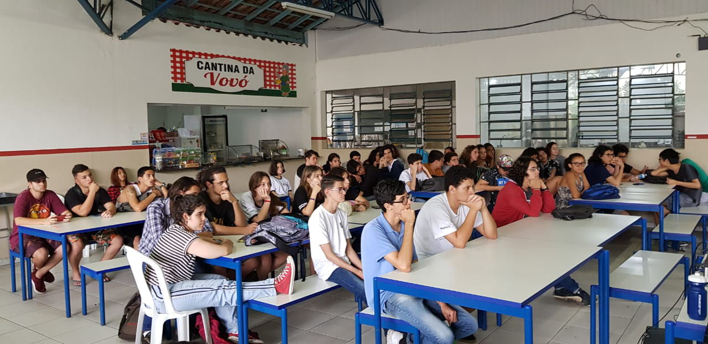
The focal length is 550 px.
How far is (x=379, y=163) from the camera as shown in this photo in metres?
7.68

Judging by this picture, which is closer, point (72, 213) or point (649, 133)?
point (72, 213)

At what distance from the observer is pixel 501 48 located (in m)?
8.08

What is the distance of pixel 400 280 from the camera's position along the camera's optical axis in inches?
96.6

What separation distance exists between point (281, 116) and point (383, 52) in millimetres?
2379

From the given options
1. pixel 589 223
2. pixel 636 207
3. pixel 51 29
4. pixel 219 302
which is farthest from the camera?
pixel 51 29

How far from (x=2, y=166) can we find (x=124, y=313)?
141 inches

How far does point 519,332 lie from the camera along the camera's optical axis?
3.54 metres

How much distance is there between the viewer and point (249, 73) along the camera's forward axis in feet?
29.0

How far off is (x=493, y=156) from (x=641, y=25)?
2564 mm

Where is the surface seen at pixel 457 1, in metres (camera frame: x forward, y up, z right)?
(8.49, 2.63, 1.61)

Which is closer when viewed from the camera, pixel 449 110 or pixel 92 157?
pixel 92 157

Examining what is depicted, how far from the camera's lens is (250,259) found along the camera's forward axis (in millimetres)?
3906

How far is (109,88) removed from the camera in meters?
7.07

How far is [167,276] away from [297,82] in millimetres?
7098

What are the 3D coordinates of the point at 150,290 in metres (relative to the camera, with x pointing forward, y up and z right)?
(2.96, -0.64, -1.10)

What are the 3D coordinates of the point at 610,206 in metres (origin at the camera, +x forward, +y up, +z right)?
(4.76, -0.30, 2.23)

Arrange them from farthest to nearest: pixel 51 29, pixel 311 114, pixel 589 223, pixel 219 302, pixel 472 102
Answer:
1. pixel 311 114
2. pixel 472 102
3. pixel 51 29
4. pixel 589 223
5. pixel 219 302

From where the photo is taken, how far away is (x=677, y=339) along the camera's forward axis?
2.20 meters

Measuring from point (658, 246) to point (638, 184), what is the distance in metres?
0.79

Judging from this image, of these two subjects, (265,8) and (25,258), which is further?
(265,8)

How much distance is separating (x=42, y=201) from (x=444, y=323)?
3.66 meters

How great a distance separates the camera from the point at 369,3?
30.1ft
